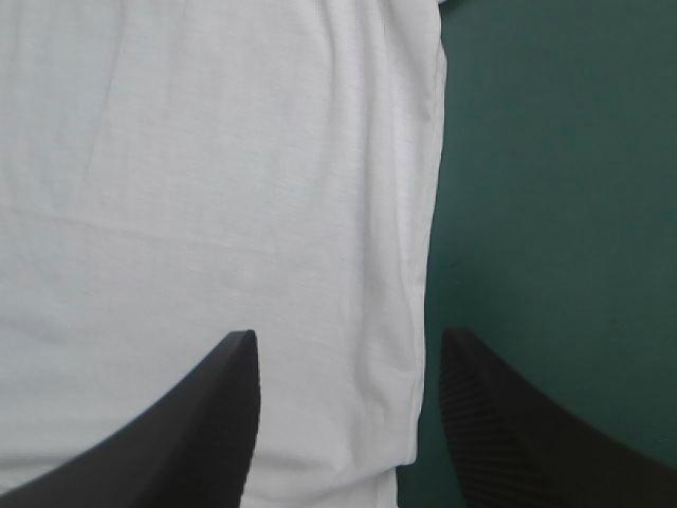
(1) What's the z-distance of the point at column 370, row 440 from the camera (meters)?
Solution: 0.294 meters
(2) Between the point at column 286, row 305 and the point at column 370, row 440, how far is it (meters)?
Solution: 0.089 meters
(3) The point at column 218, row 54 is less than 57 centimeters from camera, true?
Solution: yes
